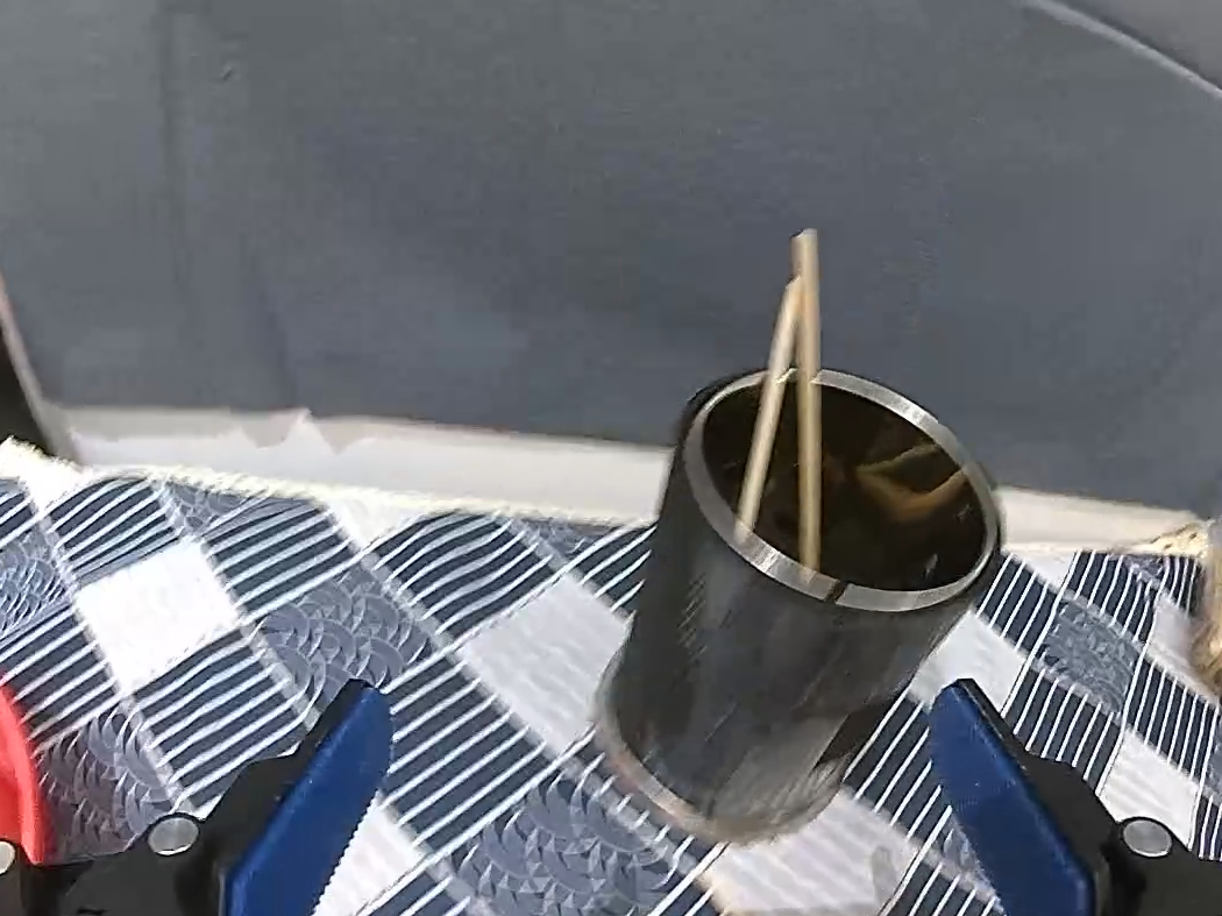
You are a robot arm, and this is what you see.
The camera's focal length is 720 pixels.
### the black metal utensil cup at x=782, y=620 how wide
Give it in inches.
Roughly 3.5 in

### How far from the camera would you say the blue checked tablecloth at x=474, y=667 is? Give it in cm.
Roughly 31.4 cm

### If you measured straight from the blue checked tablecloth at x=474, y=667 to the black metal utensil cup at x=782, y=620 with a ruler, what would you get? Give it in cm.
Roughly 18.2 cm

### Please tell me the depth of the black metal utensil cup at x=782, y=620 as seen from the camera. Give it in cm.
Roughly 18.2 cm

